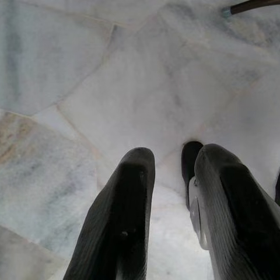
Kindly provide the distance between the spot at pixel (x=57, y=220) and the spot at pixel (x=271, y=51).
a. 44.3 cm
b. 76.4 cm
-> b
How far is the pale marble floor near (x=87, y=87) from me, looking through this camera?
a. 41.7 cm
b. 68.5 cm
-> b
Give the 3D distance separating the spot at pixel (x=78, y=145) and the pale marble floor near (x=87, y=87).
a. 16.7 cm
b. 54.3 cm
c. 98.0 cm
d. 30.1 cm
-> a
